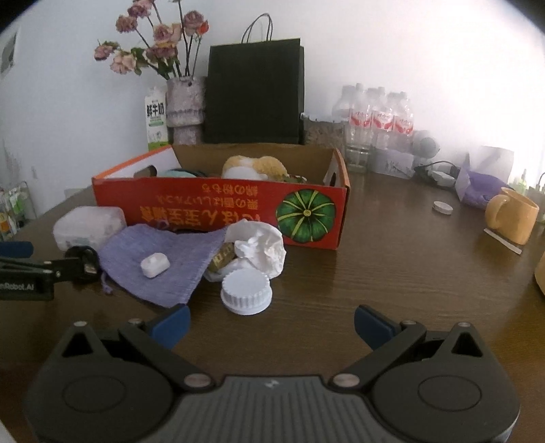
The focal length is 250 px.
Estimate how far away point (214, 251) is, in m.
0.214
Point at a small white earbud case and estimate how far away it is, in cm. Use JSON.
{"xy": [155, 264], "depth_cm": 21.9}
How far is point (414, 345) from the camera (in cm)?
7.2
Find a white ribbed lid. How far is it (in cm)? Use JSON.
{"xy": [245, 292], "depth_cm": 18.9}
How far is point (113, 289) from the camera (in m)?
0.207
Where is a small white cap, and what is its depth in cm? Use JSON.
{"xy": [442, 207], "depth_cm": 38.2}
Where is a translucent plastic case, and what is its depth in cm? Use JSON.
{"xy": [88, 226], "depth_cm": 23.6}
